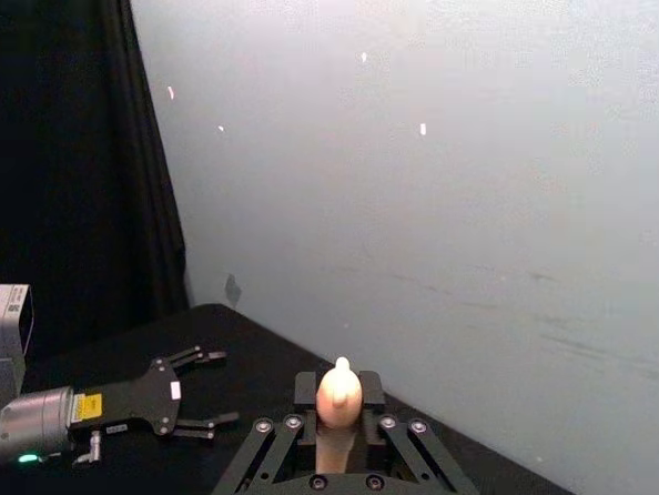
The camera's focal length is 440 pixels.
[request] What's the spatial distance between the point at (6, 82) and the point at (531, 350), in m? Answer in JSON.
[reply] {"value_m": 0.974}
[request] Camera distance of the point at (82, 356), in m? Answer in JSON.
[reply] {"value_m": 0.760}
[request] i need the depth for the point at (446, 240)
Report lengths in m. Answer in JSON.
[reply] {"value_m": 0.484}
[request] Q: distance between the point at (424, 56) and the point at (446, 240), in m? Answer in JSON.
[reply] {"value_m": 0.194}
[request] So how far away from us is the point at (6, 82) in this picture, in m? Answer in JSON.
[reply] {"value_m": 0.793}
